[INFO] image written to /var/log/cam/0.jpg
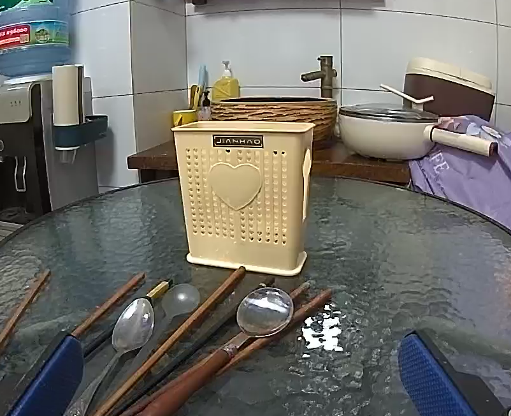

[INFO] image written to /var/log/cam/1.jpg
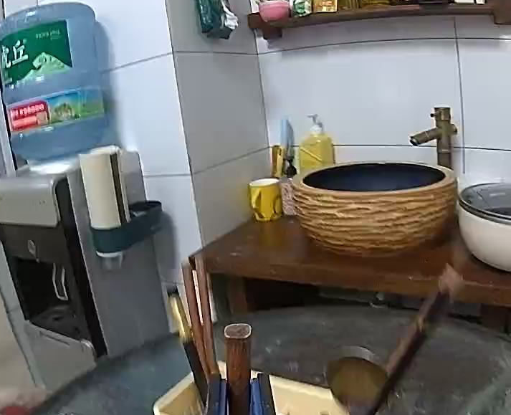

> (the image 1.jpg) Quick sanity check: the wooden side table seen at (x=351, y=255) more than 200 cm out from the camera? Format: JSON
{"estimate": false}
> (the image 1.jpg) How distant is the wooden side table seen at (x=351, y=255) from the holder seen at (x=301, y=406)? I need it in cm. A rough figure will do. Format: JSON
{"estimate_cm": 65}
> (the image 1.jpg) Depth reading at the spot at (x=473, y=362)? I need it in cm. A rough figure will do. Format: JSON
{"estimate_cm": 52}
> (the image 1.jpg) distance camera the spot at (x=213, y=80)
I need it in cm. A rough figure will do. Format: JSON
{"estimate_cm": 113}
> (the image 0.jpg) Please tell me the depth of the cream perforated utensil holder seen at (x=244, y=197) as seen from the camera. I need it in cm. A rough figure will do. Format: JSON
{"estimate_cm": 40}
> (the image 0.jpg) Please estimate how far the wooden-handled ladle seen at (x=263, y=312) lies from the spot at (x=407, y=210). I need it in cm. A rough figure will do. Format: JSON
{"estimate_cm": 41}
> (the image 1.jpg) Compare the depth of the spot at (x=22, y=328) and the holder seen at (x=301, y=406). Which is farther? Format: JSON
{"estimate": "spot at (x=22, y=328)"}
